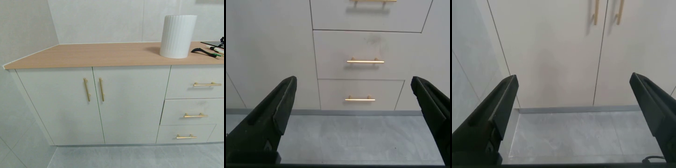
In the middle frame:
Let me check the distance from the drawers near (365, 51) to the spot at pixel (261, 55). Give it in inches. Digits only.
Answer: 17.6
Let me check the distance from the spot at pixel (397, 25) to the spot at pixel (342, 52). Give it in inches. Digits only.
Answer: 9.4
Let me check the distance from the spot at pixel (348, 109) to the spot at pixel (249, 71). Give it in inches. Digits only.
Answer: 21.6
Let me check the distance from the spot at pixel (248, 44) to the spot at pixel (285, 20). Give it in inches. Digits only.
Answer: 7.9
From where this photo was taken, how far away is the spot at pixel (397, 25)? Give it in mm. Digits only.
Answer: 573
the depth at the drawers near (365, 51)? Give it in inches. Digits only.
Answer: 25.3
